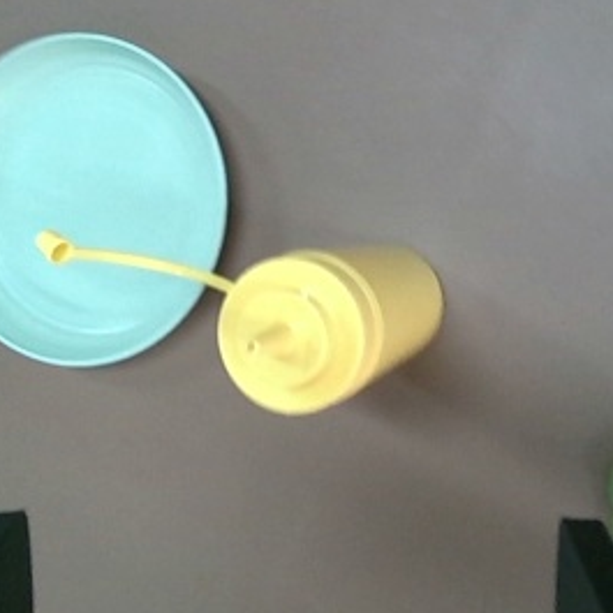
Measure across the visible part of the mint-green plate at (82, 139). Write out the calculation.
Real span ≈ 19.9 cm
Edge pixels: (78, 33), (78, 366)
Span in the image = 366 - 33 = 333 px
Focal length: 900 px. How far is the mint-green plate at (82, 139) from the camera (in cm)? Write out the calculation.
Depth = focal length * real span / span in the image = 900 * 19.9 / 333 = 53.8 cm
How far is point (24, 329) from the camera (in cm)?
54.9
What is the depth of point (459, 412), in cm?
49.6
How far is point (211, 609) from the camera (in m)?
0.53
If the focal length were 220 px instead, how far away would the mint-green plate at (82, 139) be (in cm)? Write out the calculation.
Depth = focal length * real span / span in the image = 220 * 19.9 / 333 = 13.1 cm
